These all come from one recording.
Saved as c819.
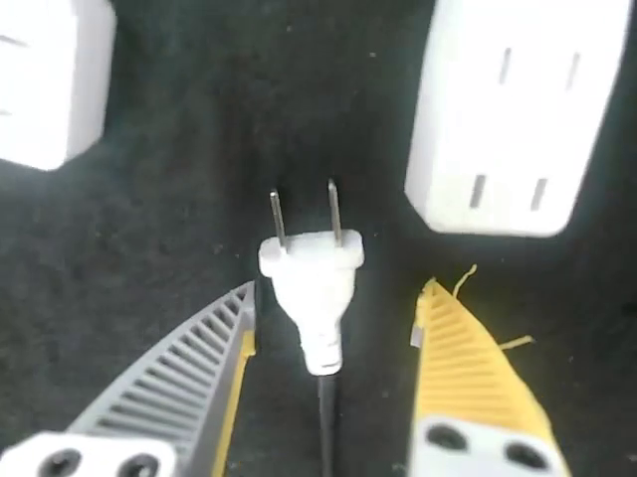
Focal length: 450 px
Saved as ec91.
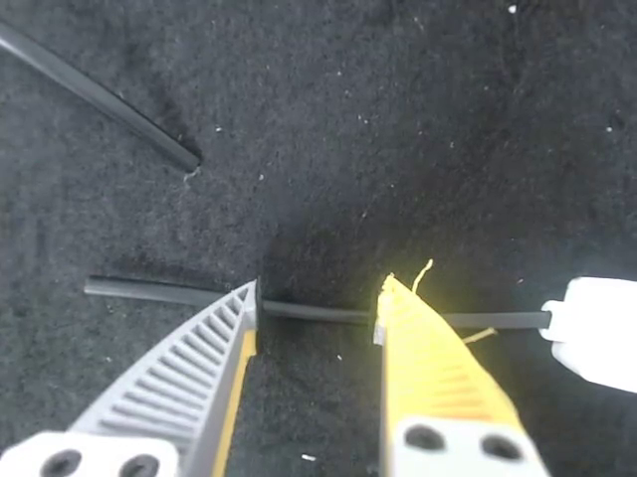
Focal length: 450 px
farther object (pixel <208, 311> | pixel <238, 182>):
pixel <238, 182>
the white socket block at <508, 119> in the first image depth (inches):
3.2
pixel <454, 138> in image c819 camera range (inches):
3.3
